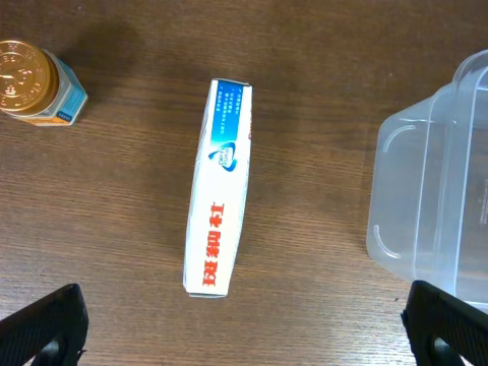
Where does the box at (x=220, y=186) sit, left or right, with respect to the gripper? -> To bring the tool in line with the box at (x=220, y=186), nudge it left.
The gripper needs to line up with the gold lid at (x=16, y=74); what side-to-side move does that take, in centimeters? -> Relative to the jaws, the side-to-side position of the gold lid at (x=16, y=74) is 12.2 cm left.
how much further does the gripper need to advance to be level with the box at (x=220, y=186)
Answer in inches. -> The fingertips would come level with the box at (x=220, y=186) after a forward move of 3.8 in.
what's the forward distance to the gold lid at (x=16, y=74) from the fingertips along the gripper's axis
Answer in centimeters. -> The axial distance from the jaws to the gold lid at (x=16, y=74) is 10.9 cm.
